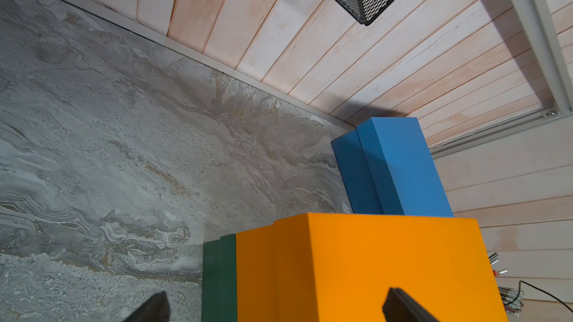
the orange box @ (320, 265) left/right of gripper: right
the orange box @ (320, 265) ahead of fingertips along the tool axis: 4.0 centimetres
